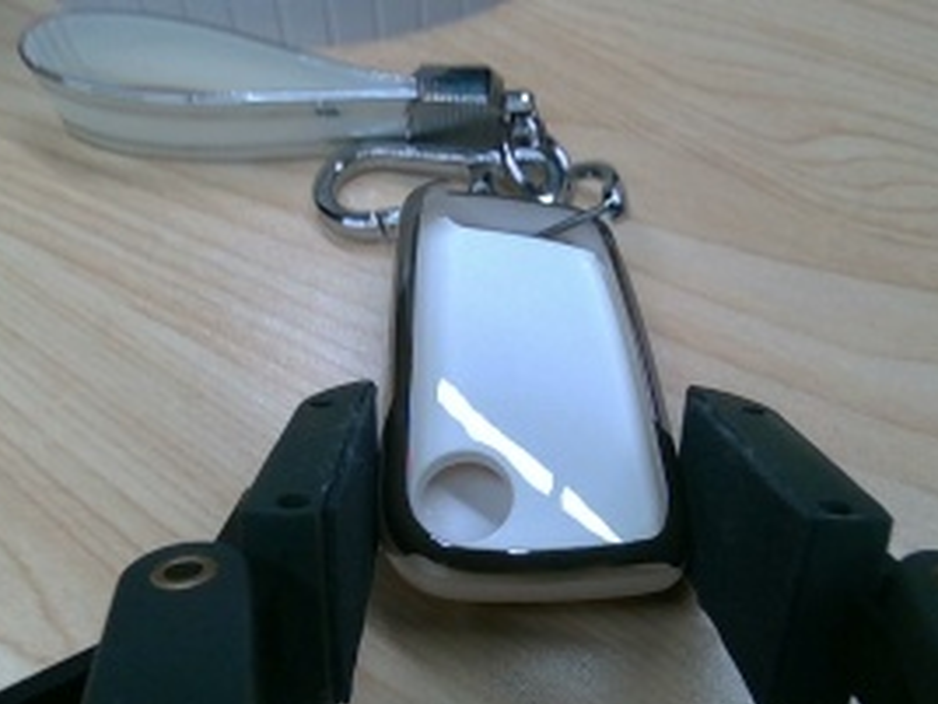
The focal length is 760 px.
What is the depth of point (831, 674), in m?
0.074
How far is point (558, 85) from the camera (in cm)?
16.1
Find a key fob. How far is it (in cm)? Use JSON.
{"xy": [533, 509], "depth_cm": 8.6}
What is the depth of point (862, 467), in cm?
11.9
